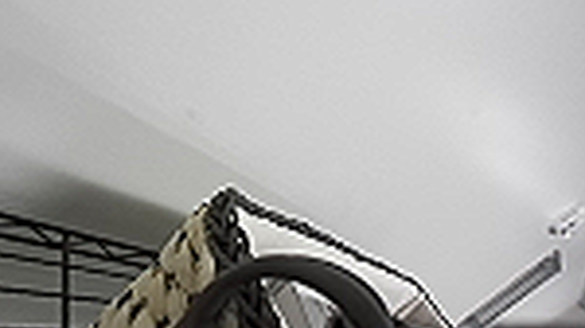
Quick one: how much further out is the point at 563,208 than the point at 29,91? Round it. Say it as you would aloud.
Eighty-two centimetres
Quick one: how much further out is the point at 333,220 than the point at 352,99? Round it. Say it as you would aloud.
Fourteen centimetres
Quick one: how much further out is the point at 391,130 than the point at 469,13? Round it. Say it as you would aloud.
Seven centimetres
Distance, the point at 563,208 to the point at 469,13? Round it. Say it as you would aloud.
Ninety-eight centimetres
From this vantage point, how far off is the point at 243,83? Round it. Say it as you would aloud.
Thirty-seven centimetres
